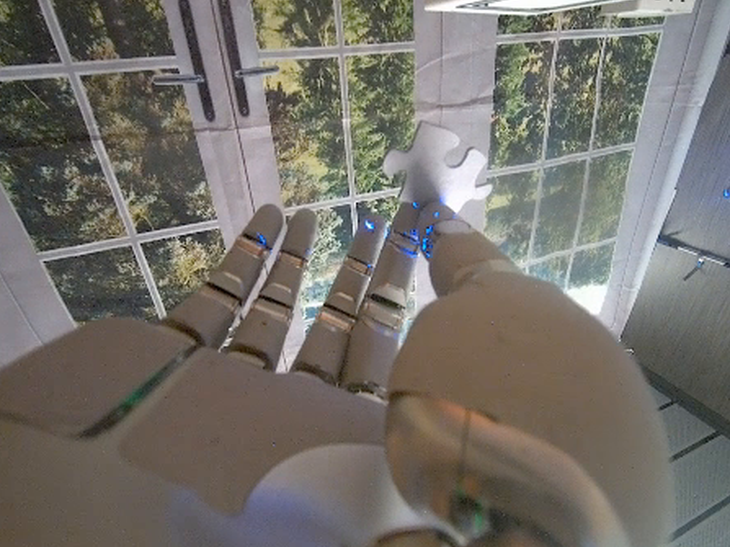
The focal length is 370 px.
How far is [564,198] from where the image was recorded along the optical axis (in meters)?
0.77

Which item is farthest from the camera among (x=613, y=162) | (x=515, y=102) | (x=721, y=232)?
(x=721, y=232)

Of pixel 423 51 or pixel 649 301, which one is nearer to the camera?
pixel 423 51

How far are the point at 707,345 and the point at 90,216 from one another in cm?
231.5

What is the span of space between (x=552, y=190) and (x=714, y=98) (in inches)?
53.97

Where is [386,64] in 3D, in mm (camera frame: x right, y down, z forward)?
(31, -284, 550)

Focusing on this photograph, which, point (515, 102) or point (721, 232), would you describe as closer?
point (515, 102)

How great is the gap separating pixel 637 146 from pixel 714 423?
1657 mm

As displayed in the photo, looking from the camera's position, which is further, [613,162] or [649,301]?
[649,301]

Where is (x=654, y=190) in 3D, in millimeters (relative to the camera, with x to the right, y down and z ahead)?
(651, -172, 838)

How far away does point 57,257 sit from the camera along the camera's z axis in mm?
490

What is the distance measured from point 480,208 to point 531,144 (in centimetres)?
14.1

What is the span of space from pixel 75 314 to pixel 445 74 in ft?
2.13

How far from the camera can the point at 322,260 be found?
0.63 m

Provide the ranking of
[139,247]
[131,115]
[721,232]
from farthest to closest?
[721,232] > [139,247] > [131,115]

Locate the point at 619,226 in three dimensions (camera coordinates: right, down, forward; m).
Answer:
(0.592, -0.101, 0.862)

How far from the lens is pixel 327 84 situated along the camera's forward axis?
0.53 m

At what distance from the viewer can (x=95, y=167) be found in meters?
0.47

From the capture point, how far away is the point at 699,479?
151.5cm

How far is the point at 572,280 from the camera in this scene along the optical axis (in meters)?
0.87

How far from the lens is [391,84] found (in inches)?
22.15

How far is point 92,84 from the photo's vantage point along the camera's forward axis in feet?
1.43

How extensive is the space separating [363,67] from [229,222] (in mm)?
288
